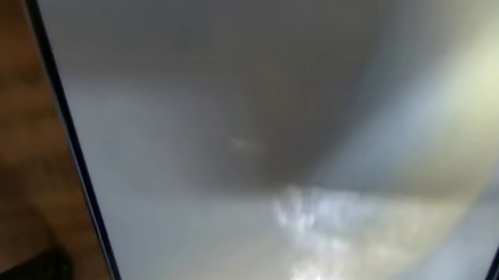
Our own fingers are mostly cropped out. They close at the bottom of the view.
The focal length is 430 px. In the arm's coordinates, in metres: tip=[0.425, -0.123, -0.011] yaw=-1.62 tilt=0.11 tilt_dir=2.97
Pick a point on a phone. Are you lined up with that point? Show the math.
Phone: pixel (317, 40)
Going straight down, the gripper lands at: (274, 275)
Error right in the picture ≈ 0.005 m
Error up in the picture ≈ 0.057 m
Picture right, in the arm's axes = (cos(yaw), sin(yaw)) = (cos(-1.62), sin(-1.62)) = (-0.049, -0.999)
Picture up, in the arm's axes = (-sin(yaw), cos(yaw)) = (0.999, -0.049)
Move = error right × picture right + error up × picture up = 0.005 × (-0.049, -0.999) + 0.057 × (0.999, -0.049) = (0.057, -0.008) m
Target = tip + move = (0.425, -0.123) + (0.057, -0.008) = (0.482, -0.131) m
Length of the move = √(0.057² + (-0.008)²) = 0.058 m
Lined up (within 0.02 m)? 0.058 ≥ 0.02, so no
